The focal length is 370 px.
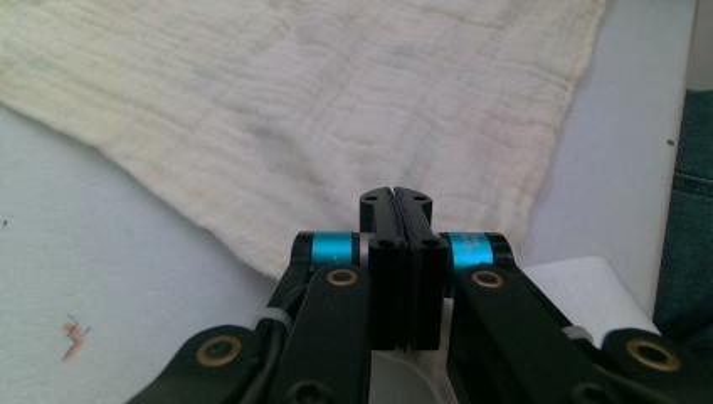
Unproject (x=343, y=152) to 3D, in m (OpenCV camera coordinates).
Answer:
(-0.005, -0.020, 0.144)

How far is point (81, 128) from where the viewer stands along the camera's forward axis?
5.85 inches

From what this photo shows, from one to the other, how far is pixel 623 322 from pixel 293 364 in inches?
4.16

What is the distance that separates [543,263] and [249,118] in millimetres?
125

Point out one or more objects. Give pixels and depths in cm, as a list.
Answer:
- cloth [337,108]: 15.6 cm

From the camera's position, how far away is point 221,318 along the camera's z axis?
0.364 ft

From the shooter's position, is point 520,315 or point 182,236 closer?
point 520,315

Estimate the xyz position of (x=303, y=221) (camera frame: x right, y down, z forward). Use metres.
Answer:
(-0.019, 0.007, 0.128)

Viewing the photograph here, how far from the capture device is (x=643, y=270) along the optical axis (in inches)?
4.78

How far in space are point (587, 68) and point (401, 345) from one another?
0.165 meters

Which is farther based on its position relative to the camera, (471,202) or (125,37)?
(125,37)

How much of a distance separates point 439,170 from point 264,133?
71 millimetres

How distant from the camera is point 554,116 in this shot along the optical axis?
0.510 ft

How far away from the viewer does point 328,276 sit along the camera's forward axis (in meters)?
0.073

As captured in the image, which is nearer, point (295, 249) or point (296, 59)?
point (295, 249)

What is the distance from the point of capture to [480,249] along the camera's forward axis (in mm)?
82

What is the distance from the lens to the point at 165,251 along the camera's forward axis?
12.2 cm

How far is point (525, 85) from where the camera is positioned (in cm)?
16.5
